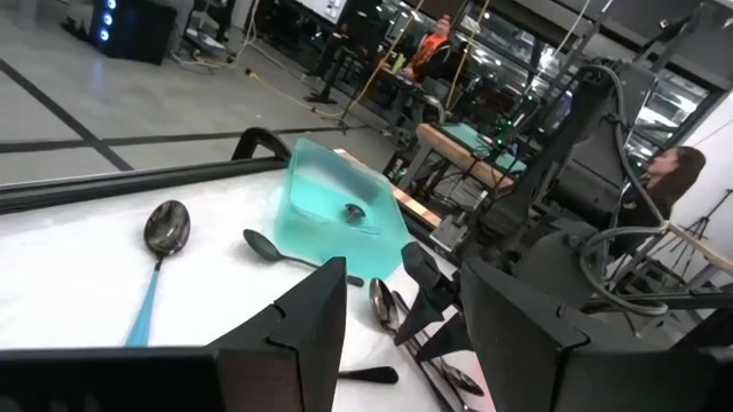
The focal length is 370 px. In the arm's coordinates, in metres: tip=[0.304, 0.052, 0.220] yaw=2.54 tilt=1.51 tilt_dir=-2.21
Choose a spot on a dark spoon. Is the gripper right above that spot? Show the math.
Dark spoon: at (263, 246)
Going straight down, the gripper lands: below the image
Gap right in the image ~ -0.041 m
Gap up in the image ~ 0.286 m
Image right, in the arm's axes = (cos(yaw), sin(yaw)) = (cos(2.54), sin(2.54)) = (-0.824, 0.566)
Image up, in the arm's axes = (-sin(yaw), cos(yaw)) = (-0.566, -0.824)
Move = gap right * image right + gap up * image up = -0.041 * (-0.824, 0.566) + 0.286 * (-0.566, -0.824) = (-0.128, -0.259) m
New position = tip + move = (0.304, 0.052) + (-0.128, -0.259) = (0.176, -0.207) m
Distance to move = sqrt((-0.128)**2 + (-0.259)**2) = 0.289 m
Lined up (within 0.02 m)? 0.289 >= 0.02, so no
